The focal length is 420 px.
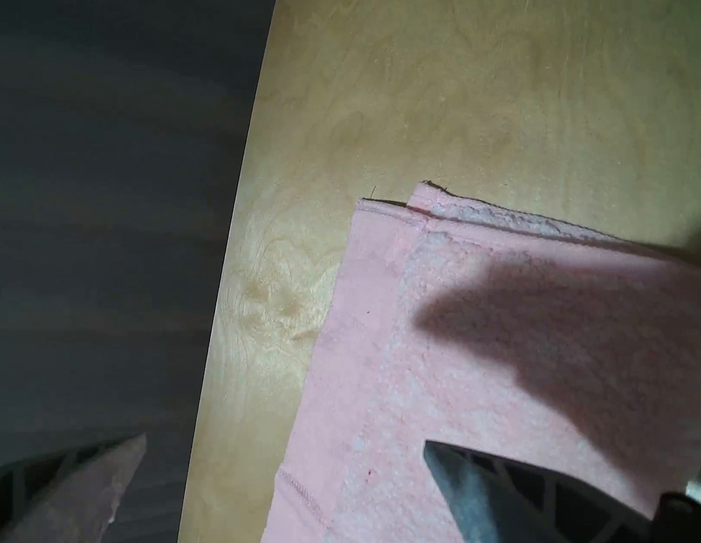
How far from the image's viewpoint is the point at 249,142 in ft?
1.099

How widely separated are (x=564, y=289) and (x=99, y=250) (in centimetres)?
81.5

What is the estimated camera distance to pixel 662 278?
0.136 metres

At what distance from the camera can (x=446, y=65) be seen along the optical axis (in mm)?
208

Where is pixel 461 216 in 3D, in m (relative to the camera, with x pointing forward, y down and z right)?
(0.193, -0.025, 0.049)

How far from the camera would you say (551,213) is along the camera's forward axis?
16.9 cm

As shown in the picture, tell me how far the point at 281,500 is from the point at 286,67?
309mm

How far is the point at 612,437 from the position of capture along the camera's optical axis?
0.139 metres

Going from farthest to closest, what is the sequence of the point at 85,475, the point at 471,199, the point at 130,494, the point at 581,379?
the point at 130,494 > the point at 471,199 > the point at 581,379 > the point at 85,475

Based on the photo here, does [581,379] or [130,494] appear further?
[130,494]

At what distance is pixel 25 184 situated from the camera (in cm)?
62.7

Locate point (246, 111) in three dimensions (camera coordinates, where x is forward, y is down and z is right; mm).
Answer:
(859, -334, -208)

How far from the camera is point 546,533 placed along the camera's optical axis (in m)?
0.065

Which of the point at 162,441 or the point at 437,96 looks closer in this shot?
the point at 437,96

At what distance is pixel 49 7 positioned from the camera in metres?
0.569

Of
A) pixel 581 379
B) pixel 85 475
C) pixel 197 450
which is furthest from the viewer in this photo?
pixel 197 450

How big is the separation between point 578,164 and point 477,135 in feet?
0.157

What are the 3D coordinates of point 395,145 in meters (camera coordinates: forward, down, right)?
(0.227, -0.066, 0.024)

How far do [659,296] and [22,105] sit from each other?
2.725 feet

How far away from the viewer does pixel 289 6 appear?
308 millimetres

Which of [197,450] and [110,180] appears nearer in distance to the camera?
[197,450]

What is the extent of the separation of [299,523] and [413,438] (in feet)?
0.387

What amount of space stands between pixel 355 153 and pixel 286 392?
6.29 inches
